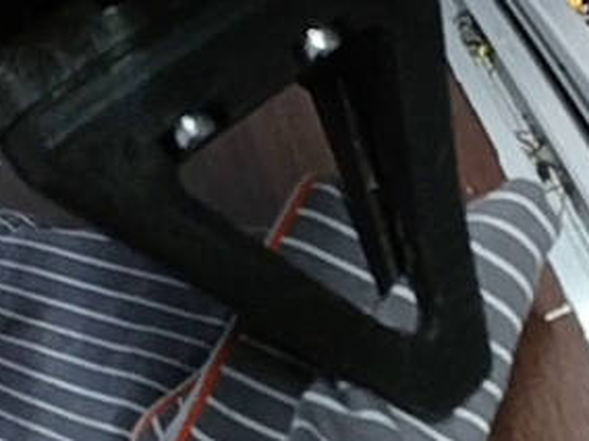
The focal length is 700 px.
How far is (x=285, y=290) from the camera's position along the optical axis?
9.7 cm

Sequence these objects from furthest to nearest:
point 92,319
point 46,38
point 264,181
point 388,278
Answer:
point 264,181 > point 92,319 > point 388,278 > point 46,38

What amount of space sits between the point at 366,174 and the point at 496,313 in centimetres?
3.5

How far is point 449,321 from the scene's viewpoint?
0.363 feet

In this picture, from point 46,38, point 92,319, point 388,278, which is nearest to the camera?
point 46,38

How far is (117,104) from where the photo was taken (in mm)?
80

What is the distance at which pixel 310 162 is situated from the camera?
0.648 feet

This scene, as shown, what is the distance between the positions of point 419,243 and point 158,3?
53mm

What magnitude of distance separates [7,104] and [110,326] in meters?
0.097

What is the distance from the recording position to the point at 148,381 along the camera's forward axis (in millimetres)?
154

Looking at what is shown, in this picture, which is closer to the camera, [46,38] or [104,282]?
[46,38]

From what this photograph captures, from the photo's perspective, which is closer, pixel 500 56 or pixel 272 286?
pixel 272 286

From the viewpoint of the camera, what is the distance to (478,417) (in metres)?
0.119

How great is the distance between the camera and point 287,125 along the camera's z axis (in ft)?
0.687

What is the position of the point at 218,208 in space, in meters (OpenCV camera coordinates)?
(-0.022, -0.004, 0.203)

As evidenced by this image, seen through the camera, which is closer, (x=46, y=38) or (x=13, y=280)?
(x=46, y=38)

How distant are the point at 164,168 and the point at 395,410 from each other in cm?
5.8

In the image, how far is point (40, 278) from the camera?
17.9cm

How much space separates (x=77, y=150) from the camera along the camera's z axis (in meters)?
0.079

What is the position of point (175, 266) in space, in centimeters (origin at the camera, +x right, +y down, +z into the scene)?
(-1.5, 0.6, 8.9)

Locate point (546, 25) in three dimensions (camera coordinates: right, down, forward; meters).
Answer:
(0.074, -0.059, 0.194)

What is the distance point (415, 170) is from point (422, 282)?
0.063ft

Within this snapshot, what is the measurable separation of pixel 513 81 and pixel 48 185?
17.0cm
